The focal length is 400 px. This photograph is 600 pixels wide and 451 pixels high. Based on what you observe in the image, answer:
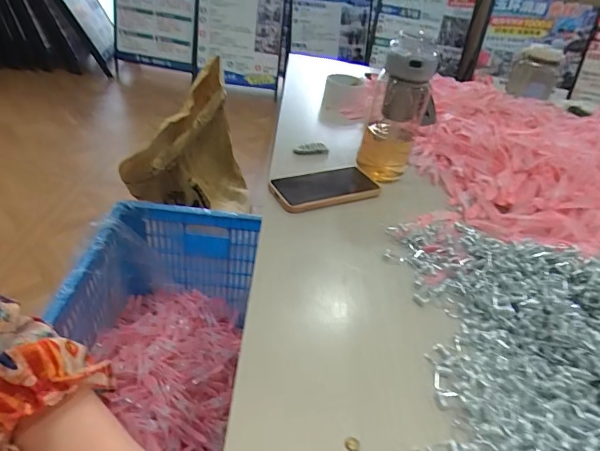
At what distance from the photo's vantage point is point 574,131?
0.86 metres

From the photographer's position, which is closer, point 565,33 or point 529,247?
point 529,247

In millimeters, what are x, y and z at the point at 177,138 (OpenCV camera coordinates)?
(-366, -260, 1187)

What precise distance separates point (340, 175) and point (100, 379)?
1.426 ft

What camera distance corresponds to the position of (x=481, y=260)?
0.47 m

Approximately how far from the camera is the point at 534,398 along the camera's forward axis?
0.34 metres

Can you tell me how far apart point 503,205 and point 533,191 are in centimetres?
4.9

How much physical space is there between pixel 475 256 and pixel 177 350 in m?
0.73

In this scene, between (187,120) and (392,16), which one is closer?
(187,120)

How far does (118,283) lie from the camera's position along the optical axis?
1031 millimetres

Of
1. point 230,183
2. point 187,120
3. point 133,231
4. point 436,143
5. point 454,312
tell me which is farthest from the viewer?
point 230,183

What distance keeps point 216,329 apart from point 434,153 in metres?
0.71

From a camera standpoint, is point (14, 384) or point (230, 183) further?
point (230, 183)

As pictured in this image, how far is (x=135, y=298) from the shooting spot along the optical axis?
44.77 inches

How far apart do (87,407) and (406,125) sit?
529 millimetres

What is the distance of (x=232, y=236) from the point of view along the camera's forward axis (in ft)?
3.59

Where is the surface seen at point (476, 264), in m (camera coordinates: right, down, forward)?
(0.207, 0.046, 0.463)

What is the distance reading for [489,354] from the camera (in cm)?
37.9

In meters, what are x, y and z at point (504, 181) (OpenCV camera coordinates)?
(0.312, -0.068, 0.606)

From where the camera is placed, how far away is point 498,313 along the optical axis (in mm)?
410

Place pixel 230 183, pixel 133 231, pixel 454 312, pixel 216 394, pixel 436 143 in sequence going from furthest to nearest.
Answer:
pixel 230 183, pixel 133 231, pixel 216 394, pixel 436 143, pixel 454 312

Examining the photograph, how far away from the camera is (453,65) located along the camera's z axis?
2550mm

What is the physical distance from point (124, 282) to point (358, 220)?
2.401 feet
